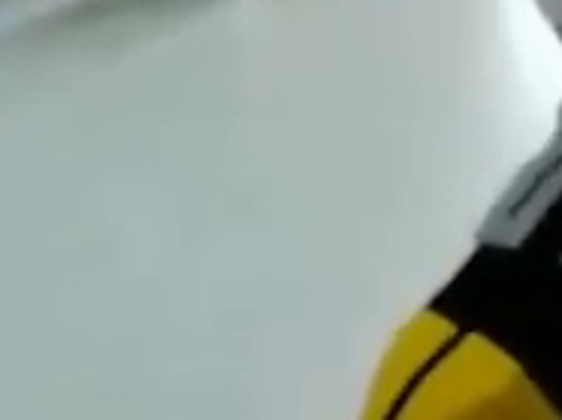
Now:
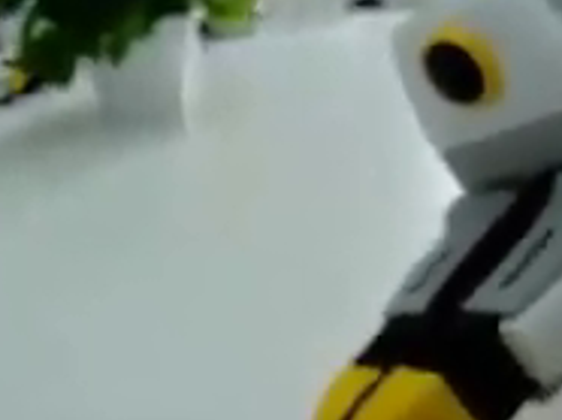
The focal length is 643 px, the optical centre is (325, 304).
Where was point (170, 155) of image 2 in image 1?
[225, 29]
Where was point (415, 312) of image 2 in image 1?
moved
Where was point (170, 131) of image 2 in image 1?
[224, 2]
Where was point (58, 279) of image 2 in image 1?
[87, 155]
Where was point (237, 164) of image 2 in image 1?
[298, 31]
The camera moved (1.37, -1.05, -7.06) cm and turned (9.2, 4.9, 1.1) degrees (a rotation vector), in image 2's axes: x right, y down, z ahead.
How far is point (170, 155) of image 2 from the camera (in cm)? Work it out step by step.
Same point in image 1: (225, 29)
Lens distortion: too large to triangulate
Depth ≈ 64.0 cm
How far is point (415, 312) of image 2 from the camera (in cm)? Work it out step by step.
Same point in image 1: it moved, so can't triangulate
Depth ≈ 19.0 cm
